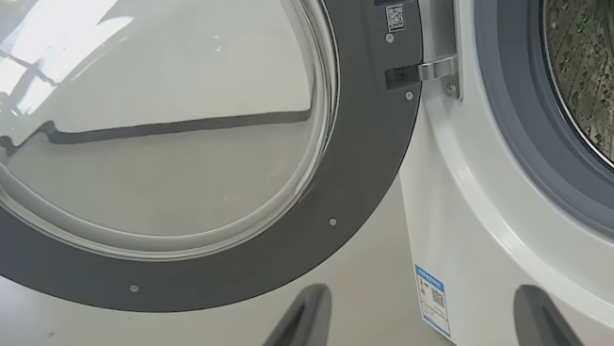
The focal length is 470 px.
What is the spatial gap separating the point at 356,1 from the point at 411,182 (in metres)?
0.242

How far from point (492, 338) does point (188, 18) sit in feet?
1.593

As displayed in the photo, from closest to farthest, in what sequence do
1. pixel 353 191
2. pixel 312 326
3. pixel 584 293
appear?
pixel 312 326
pixel 584 293
pixel 353 191

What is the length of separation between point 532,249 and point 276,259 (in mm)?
279

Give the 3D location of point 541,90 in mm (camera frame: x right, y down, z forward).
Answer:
(242, -90, 465)

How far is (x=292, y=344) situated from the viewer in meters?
0.088

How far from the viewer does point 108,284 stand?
483 millimetres

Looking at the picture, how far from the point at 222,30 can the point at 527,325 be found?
1.301 feet

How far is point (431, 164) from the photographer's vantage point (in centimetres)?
54.5

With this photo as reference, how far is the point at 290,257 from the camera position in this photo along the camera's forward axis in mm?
513

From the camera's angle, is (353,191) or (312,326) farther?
(353,191)

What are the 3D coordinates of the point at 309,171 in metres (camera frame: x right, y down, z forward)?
(0.003, -0.001, 0.483)

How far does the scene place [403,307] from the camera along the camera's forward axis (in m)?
0.815

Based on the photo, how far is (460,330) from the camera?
0.621 m

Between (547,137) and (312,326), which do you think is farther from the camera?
(547,137)

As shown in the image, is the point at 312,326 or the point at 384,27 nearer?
the point at 312,326

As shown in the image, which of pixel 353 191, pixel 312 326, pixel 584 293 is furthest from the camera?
pixel 353 191

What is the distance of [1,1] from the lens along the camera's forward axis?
1.306 ft

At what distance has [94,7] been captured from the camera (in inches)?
16.13

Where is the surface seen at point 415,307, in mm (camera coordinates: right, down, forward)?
(195, 244, 802)

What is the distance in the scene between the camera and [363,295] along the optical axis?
0.880 m

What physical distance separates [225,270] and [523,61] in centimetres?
37.2

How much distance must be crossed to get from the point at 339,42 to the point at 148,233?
9.97 inches
